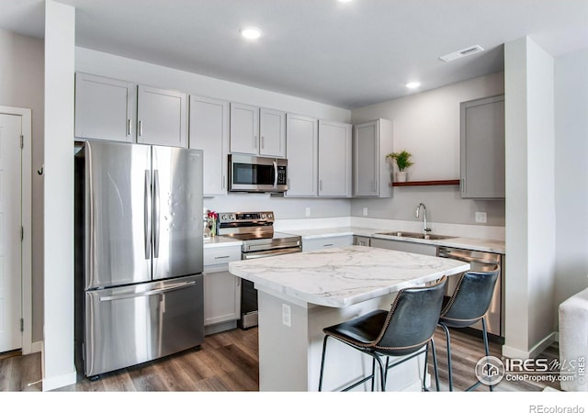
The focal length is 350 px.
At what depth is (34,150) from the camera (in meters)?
2.91

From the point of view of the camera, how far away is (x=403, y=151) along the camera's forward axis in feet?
14.3

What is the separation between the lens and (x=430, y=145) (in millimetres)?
4148

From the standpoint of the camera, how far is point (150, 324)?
2.66 m

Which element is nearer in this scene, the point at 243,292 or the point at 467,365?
the point at 467,365

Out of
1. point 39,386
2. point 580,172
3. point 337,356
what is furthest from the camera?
point 580,172

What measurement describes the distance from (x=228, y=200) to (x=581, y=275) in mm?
3416

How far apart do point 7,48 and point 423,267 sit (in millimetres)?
3490

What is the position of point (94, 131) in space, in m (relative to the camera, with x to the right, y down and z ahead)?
(-1.62, -0.61, 2.85)

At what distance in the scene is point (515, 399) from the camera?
0.63 m

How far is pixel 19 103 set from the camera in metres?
2.86

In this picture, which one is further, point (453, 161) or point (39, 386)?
point (453, 161)

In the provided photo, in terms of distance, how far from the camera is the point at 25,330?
9.52 ft

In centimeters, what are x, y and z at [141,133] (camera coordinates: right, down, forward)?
(-134, -64, 307)

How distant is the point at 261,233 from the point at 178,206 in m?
1.44

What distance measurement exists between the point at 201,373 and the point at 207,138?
82.8 inches

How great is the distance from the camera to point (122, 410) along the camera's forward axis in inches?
23.5

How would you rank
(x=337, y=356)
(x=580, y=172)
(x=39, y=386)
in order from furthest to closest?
1. (x=580, y=172)
2. (x=39, y=386)
3. (x=337, y=356)

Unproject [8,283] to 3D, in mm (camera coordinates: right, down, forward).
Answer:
(-2312, 622, 2844)

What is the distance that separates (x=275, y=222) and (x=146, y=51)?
226 cm

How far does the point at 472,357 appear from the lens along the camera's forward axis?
2834 mm

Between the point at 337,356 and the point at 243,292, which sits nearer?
the point at 337,356

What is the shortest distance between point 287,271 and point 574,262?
9.12 ft
